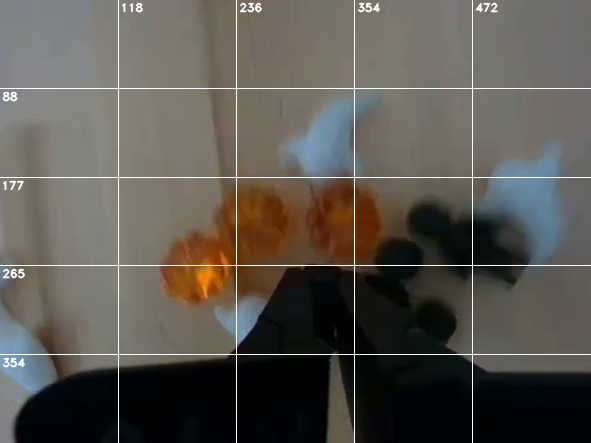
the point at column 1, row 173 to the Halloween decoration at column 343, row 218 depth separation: 4.0 cm.
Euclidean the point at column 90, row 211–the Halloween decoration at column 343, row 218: 9.5 cm.
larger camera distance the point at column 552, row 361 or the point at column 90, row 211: The point at column 90, row 211.
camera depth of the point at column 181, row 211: 14.1 cm.
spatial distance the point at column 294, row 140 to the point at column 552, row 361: 10.3 cm.
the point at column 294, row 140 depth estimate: 13.1 cm.
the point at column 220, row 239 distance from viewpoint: 12.9 cm.
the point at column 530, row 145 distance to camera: 11.5 cm.
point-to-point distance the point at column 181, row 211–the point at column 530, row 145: 11.4 cm.
